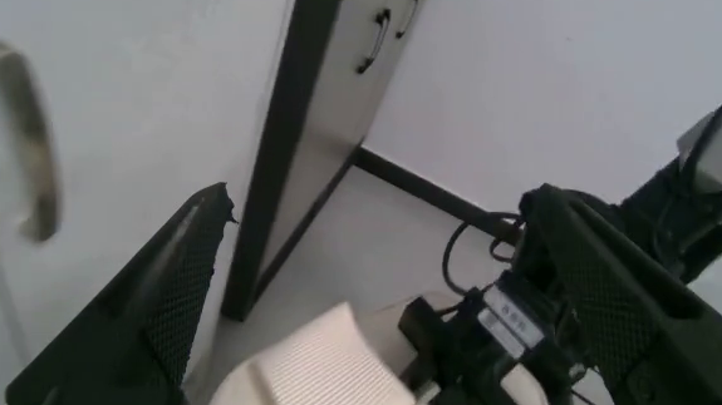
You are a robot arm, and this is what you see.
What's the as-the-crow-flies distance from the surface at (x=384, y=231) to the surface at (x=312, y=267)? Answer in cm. 27
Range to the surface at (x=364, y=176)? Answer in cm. 139
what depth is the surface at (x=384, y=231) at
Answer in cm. 124
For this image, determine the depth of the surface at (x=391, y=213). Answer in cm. 130
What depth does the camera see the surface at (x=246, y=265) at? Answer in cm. 80
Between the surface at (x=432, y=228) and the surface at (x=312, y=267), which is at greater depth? surface at (x=432, y=228)
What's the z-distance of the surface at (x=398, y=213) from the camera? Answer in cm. 130
